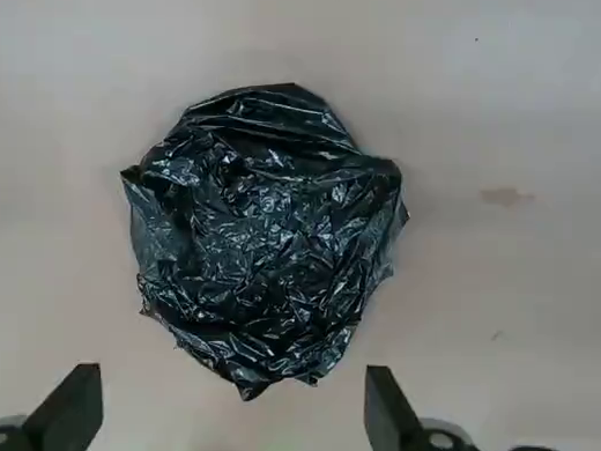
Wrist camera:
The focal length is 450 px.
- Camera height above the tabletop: 0.548 meters
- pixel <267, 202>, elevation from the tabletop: 0.016 meters
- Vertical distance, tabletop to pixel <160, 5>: 0.000 meters
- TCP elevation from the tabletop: 0.418 meters
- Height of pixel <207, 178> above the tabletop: 0.038 meters
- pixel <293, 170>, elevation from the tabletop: 0.052 meters
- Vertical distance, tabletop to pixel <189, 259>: 0.015 meters
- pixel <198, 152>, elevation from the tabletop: 0.040 meters
